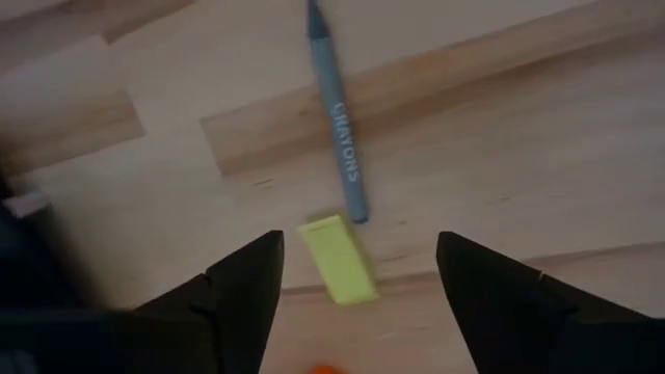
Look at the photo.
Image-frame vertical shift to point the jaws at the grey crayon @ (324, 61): Up
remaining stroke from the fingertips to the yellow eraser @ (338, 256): 0.040 metres
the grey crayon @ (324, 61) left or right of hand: Left
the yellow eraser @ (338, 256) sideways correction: 0.009 metres left
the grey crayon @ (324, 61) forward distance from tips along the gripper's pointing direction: 0.040 metres
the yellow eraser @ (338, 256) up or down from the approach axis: Down
